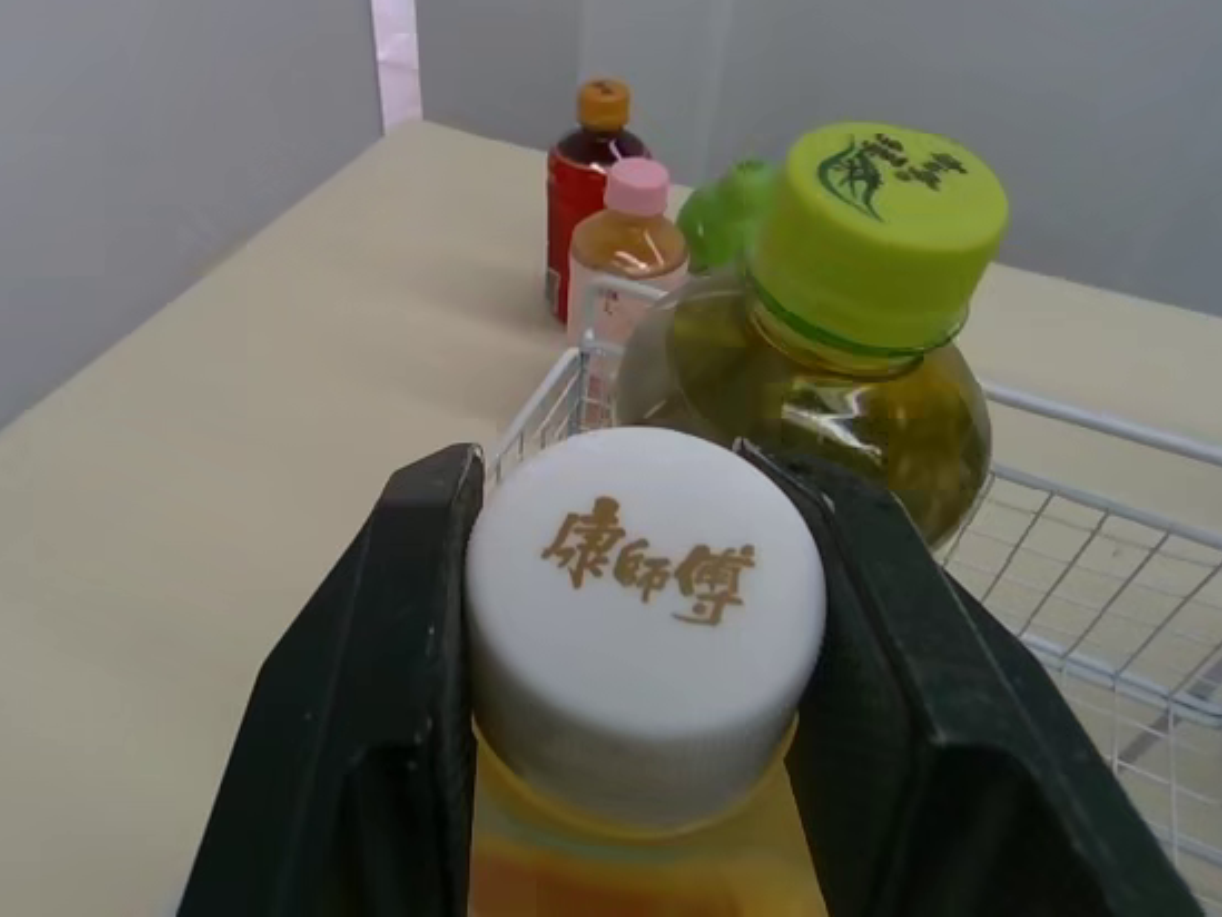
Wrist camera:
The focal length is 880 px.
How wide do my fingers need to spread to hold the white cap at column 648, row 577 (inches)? It's about 1.1in across.
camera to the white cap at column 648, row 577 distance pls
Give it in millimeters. I'd say 73mm.
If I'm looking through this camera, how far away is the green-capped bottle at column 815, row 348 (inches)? Approximately 3.9in.
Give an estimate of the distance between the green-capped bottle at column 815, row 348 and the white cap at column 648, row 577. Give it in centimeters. roughly 3.9cm
